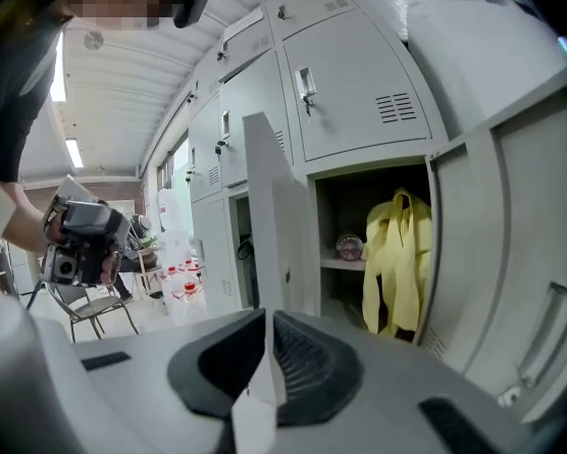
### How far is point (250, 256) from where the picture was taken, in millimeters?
The camera is 538 millimetres from point (250, 256).

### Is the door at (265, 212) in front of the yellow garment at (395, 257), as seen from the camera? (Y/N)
Y.

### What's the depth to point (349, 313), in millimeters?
466 millimetres from the camera.

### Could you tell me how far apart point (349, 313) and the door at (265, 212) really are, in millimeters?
Roughly 528 millimetres.

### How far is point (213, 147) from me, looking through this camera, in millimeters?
That's 546 millimetres.

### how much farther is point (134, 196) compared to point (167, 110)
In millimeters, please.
It's 1397 millimetres farther away.

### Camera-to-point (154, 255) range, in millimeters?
I'd estimate 1659 millimetres.

